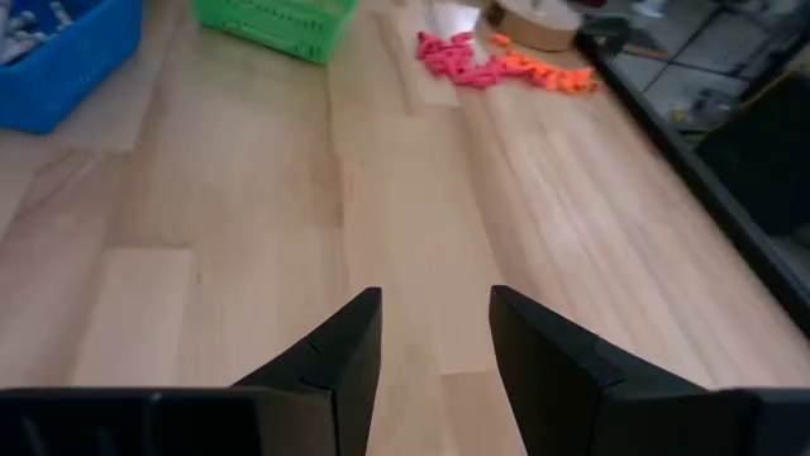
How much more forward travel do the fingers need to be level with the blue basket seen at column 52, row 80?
Looks like 16.5 cm.
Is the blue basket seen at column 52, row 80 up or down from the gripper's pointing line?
Move up.
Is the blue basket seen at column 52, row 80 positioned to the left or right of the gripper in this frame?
Left, that's it.
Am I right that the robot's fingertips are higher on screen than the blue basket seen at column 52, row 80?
No.
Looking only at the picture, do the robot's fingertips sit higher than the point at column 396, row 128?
No.
